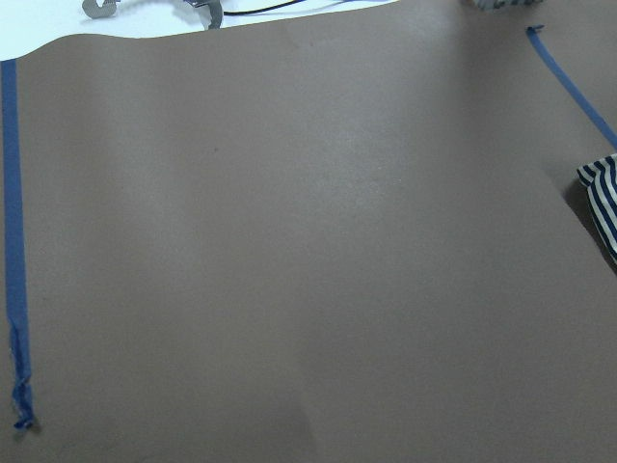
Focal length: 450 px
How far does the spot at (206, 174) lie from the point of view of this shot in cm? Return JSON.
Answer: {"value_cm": 28.2}
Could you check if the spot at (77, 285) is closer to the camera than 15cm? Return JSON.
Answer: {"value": false}
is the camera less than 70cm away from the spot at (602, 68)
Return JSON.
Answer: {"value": true}
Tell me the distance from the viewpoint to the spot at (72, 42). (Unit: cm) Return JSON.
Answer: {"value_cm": 32.5}
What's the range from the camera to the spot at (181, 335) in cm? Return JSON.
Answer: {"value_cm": 23.1}
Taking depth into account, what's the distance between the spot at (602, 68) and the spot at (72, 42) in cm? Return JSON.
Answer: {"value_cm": 41.4}
